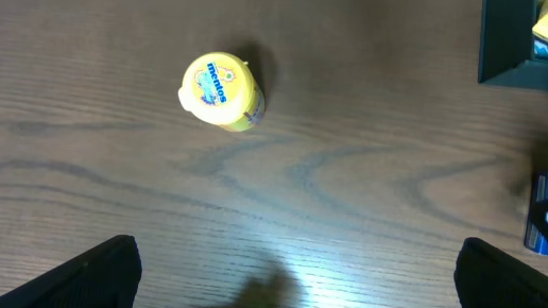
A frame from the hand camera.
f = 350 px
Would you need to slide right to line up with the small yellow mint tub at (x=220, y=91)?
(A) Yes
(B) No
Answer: B
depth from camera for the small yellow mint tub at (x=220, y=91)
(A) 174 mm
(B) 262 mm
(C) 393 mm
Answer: B
